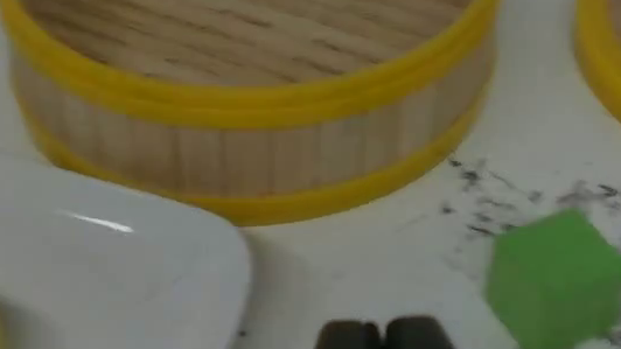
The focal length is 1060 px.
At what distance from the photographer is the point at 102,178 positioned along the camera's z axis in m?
0.43

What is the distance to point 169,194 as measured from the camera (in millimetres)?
419

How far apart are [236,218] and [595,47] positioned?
7.42 inches

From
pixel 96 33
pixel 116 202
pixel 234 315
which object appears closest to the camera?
pixel 234 315

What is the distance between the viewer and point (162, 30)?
18.82 inches

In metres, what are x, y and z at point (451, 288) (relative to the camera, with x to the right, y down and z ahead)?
(0.053, 0.043, 0.402)

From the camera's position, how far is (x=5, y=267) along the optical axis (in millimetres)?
407

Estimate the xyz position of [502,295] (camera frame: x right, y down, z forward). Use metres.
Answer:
(0.069, 0.044, 0.383)

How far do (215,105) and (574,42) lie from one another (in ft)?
0.67

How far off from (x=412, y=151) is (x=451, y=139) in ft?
0.09

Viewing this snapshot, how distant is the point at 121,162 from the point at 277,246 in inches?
2.74

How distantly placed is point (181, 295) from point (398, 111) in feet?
0.36

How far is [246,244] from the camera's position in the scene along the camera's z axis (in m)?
0.38

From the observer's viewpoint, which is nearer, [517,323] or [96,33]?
[517,323]

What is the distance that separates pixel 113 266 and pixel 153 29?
0.416 ft

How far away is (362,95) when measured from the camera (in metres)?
0.39

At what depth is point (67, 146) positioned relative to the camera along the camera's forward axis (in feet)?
1.42

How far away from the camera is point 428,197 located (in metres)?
0.44

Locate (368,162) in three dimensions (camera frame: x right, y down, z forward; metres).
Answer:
(0.023, -0.005, 0.419)

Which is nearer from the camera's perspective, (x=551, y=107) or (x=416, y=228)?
(x=416, y=228)

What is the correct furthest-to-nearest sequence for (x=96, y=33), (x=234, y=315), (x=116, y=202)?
(x=96, y=33)
(x=116, y=202)
(x=234, y=315)

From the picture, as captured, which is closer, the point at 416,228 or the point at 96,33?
the point at 416,228

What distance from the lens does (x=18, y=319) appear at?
389 millimetres
